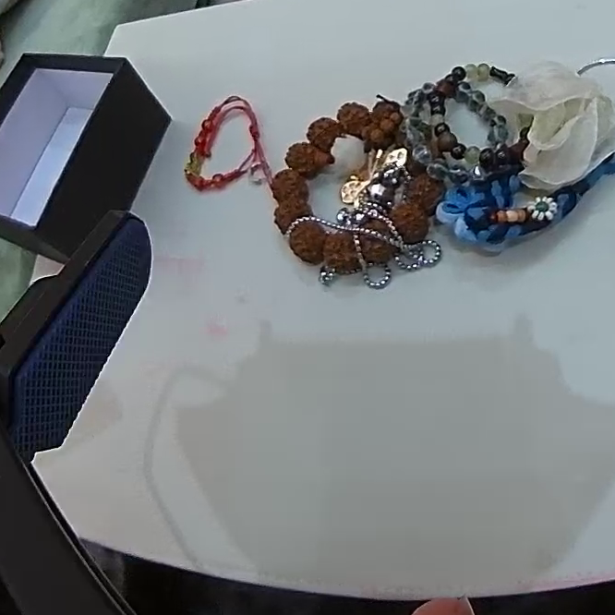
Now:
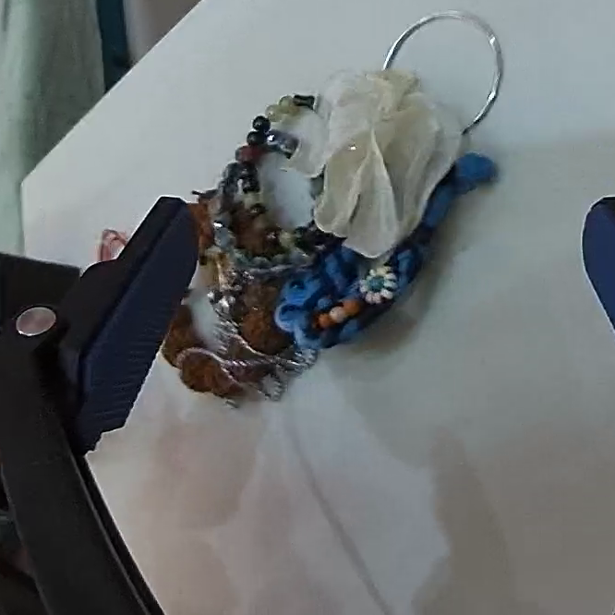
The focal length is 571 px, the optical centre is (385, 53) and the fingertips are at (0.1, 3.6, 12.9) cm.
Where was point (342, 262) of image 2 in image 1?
[506, 189]
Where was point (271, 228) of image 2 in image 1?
[455, 143]
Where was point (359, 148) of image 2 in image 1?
[578, 106]
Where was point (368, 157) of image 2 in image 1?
[582, 114]
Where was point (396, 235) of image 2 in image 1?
[577, 176]
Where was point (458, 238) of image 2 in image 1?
[599, 203]
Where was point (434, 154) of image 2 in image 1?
[609, 138]
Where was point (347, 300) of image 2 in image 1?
[517, 210]
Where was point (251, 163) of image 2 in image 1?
[443, 95]
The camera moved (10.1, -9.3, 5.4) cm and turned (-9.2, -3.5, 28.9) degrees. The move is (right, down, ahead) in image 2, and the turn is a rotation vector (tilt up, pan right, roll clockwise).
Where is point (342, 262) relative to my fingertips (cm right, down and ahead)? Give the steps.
In image 1: (506, 189)
Lens distortion: small
Corrected for the turn = (506, 189) rotated by (9.2, 3.5, -28.9) degrees = (568, 17)
Shift in y = 17 - 262 = -245 px
Pixels from centre = 17 - 53 = -36 px
Depth = (focal length · move down - pixels from centre · move ahead) / shift = (571 · (-9.3) - (-36) · 5.4) / (-245) = (-5310.3 - (-194.4)) / (-245) = -5115.9 / (-245) = 20.9 cm
Right of the camera ≈ -1.7 cm
Down from the camera ≈ 8.0 cm
Offset = (right, down, depth) - fingertips = (-1.7, 8.0, 20.9) - (0.1, 3.6, 12.9) = (-1.8, 4.4, 8.0) cm
Between the fingers? no
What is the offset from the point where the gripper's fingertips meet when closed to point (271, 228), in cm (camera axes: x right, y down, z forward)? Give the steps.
In image 1: (455, 143)
Lens distortion: small
Corrected for the turn = (455, 143) rotated by (9.2, 3.5, -28.9) degrees = (501, 1)
Shift in x = 501 - 271 = 230 px
Pixels from centre = 501 - 385 = 116 px
Depth = (focal length · move right - pixels from centre · move ahead) / shift = (571 · 10.1 - 116 · 5.4) / 230 = (5767.1 - 626.4) / 230 = 5140.7 / 230 = 22.4 cm
Right of the camera ≈ -4.7 cm
Down from the camera ≈ 7.2 cm
Offset = (right, down, depth) - fingertips = (-4.7, 7.2, 22.4) - (0.1, 3.6, 12.9) = (-4.8, 3.6, 9.5) cm
Between the fingers? no
